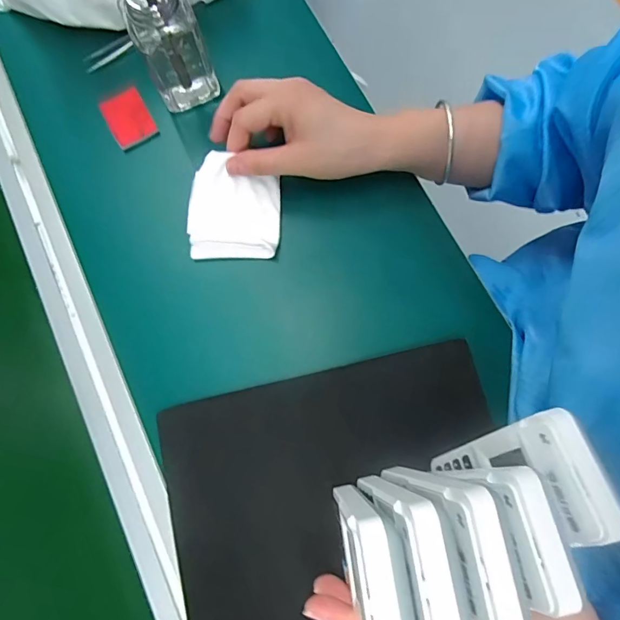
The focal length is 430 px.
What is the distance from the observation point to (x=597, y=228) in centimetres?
20.7

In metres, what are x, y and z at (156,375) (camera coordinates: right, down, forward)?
(-0.126, 0.054, 0.350)

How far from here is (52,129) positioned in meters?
0.391

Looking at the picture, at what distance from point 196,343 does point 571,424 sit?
0.272m

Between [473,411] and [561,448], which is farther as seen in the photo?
[473,411]

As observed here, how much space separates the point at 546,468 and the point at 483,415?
0.332ft

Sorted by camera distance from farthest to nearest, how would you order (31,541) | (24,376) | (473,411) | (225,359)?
1. (24,376)
2. (31,541)
3. (225,359)
4. (473,411)

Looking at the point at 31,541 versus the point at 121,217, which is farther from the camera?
the point at 31,541

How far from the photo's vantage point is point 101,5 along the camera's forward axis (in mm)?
373

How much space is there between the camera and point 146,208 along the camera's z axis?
15.13 inches

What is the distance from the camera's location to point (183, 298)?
1.210 ft

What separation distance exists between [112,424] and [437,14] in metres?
1.852

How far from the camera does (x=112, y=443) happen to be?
13.30 inches

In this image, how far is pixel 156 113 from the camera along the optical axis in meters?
0.395

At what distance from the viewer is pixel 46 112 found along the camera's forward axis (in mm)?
394

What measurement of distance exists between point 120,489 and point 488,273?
0.380 metres

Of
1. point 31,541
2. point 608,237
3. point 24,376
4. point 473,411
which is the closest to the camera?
point 608,237

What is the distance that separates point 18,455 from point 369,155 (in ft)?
2.036

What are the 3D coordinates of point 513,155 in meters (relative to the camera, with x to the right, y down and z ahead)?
(0.159, -0.120, 0.333)

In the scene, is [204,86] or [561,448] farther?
[204,86]

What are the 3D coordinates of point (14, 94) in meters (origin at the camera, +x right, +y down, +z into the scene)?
(-0.273, -0.200, 0.396)

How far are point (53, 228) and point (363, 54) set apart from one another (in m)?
1.710

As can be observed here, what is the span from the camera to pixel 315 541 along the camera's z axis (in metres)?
0.300
